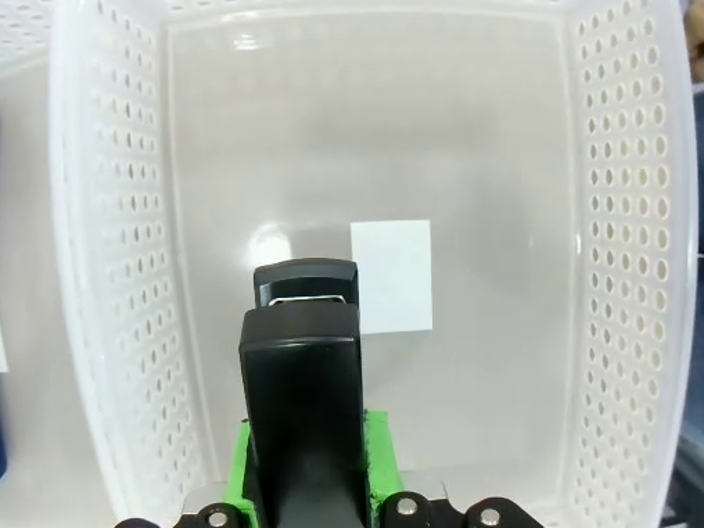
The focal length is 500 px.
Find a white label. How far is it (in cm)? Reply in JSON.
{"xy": [391, 248], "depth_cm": 21.8}
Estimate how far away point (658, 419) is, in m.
0.176
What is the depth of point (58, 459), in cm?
22.9
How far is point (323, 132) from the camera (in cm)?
20.4
